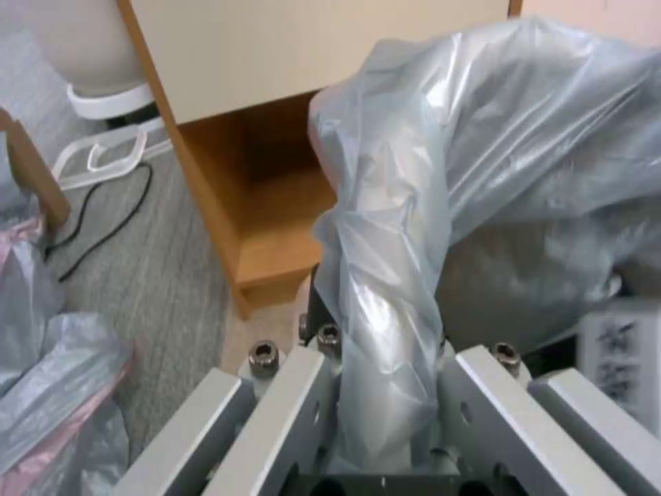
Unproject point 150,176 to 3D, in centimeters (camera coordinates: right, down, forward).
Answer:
(-45.5, -13.2, 83.5)

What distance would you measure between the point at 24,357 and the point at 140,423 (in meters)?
0.16

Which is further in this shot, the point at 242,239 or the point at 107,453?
the point at 242,239

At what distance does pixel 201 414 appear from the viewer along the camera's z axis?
7.8cm

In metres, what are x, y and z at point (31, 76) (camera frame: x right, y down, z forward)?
(-1.263, -0.537, 1.395)

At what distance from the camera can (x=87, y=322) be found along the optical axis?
0.44 metres

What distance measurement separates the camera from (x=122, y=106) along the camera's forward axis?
920 mm

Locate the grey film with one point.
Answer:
(386, 288)

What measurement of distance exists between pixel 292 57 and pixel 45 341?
457 mm

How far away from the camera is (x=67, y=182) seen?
84.5 cm

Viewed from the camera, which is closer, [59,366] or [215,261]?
[59,366]

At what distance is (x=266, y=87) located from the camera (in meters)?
0.35

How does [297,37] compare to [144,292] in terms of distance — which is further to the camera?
[144,292]

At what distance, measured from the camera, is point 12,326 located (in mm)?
465

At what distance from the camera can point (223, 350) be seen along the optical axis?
0.53 m

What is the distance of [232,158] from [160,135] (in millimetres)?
503

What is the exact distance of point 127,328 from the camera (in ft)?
1.90

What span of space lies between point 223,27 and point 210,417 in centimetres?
30.9
